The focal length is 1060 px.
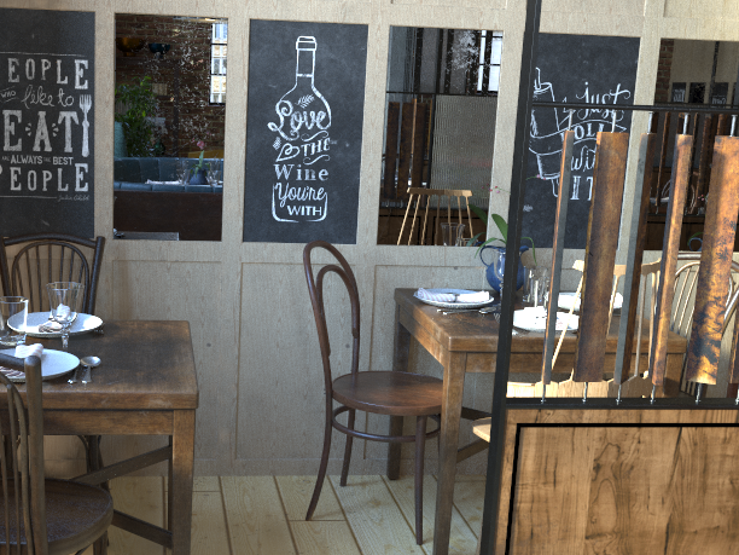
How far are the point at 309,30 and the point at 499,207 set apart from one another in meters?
0.93

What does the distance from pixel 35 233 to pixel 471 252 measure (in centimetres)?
155

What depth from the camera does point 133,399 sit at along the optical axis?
8.01 feet

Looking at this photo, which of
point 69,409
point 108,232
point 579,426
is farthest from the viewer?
point 108,232

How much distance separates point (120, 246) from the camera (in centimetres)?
368

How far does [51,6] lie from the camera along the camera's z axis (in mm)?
3489

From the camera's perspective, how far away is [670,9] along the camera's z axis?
3920mm

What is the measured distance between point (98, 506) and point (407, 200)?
180cm

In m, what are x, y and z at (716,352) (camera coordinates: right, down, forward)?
(0.70, 0.15, 2.23)

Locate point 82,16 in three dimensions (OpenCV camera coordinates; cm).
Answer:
(-96, -87, 352)

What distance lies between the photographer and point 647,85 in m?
3.95

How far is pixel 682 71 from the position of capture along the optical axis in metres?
3.97

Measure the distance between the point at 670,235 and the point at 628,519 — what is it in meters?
0.60

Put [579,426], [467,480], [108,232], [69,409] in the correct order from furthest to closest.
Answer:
[467,480]
[108,232]
[69,409]
[579,426]

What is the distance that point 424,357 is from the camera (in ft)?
13.1

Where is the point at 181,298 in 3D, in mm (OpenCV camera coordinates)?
(-672, 73, 3762)

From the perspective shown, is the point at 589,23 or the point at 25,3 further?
the point at 589,23

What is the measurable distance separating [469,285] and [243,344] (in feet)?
2.81

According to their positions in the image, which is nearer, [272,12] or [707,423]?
[707,423]

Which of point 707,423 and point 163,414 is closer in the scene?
point 707,423

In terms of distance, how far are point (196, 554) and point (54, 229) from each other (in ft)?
4.04

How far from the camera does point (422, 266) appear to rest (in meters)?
3.92

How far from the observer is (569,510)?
2.23 meters
